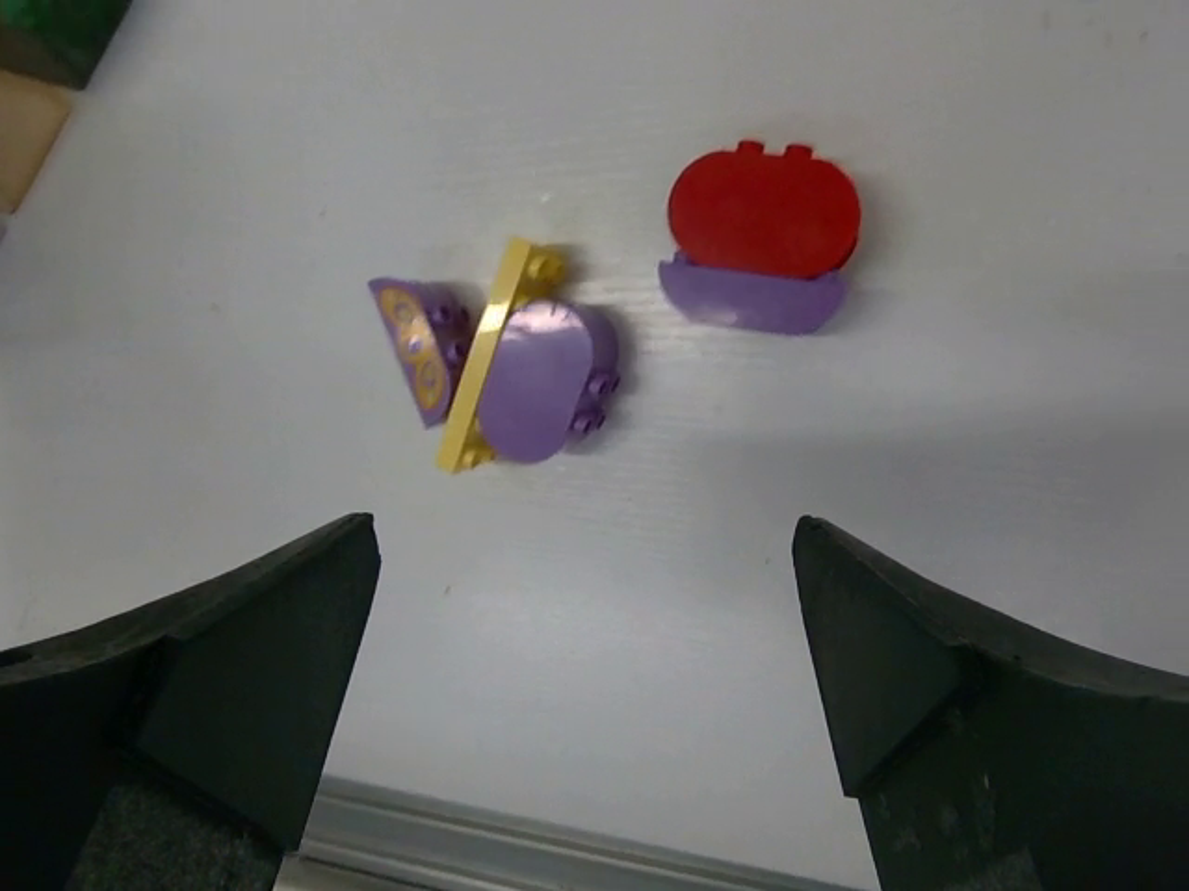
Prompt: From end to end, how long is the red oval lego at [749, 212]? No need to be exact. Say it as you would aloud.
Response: sixty-three millimetres

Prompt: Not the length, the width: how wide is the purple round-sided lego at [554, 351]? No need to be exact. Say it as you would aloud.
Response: forty-three millimetres

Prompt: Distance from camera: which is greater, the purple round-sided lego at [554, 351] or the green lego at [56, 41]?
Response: the green lego

